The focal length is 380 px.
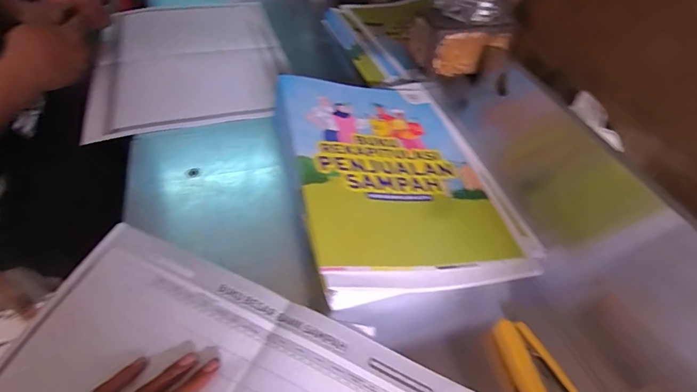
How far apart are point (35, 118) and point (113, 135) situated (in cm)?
15.2

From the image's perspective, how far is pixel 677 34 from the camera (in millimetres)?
293

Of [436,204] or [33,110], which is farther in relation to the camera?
[33,110]

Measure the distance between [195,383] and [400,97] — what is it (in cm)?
43.5

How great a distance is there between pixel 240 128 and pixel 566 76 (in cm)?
41.9

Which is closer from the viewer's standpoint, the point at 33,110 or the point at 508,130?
the point at 508,130

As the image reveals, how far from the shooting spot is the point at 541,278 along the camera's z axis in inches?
17.13

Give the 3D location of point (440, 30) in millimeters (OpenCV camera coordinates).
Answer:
(101, -182, 422)

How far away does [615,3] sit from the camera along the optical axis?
33.2cm

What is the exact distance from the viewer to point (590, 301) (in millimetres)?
408

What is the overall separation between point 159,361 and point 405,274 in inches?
9.09

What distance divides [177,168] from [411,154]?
11.90 inches

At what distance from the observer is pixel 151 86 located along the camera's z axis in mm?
677

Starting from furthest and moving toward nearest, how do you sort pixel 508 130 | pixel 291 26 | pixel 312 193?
pixel 291 26 → pixel 508 130 → pixel 312 193

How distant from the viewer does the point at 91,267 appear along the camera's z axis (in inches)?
16.12

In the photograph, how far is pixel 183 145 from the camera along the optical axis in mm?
535

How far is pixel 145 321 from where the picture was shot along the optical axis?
367mm

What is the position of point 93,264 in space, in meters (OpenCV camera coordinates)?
(-0.272, 0.073, 0.411)

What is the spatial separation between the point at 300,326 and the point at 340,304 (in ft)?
0.152

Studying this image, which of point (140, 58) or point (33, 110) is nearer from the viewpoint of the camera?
point (33, 110)

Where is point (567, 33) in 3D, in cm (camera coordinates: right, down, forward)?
(21.6, -16.1, 38.1)

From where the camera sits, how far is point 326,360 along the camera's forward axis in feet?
1.146

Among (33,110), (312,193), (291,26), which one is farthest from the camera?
(291,26)
